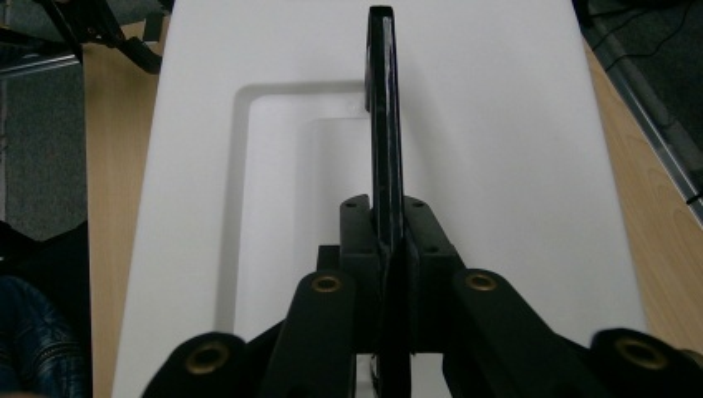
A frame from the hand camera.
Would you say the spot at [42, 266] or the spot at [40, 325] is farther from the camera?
the spot at [42, 266]
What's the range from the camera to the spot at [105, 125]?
0.417 meters
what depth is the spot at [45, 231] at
1.070 meters
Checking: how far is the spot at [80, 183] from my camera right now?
1.107 meters
